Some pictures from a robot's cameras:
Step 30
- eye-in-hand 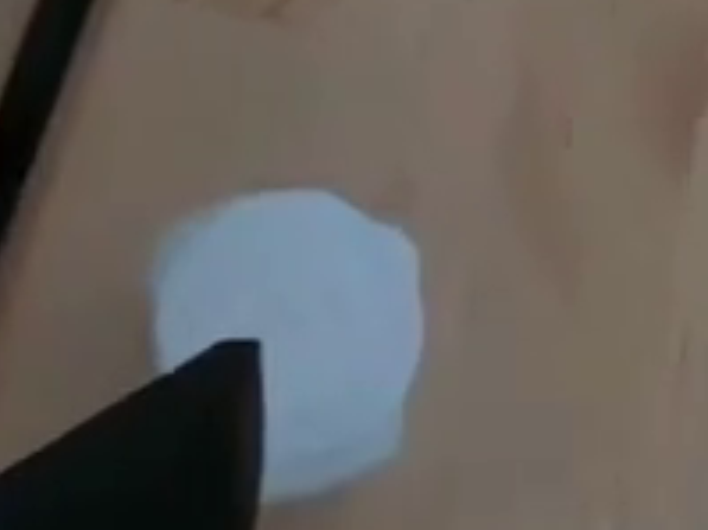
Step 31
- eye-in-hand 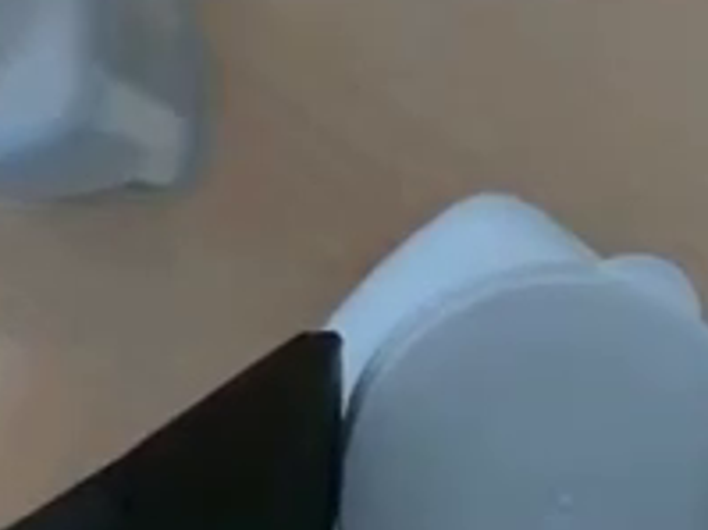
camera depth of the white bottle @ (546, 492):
10 cm
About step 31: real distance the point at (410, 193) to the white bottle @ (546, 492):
10 cm
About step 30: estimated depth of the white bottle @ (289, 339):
18 cm
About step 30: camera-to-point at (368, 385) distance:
18 cm
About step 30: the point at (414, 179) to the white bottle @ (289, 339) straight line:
10 cm
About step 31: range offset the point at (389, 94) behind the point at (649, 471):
10 cm
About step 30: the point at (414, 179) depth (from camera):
27 cm
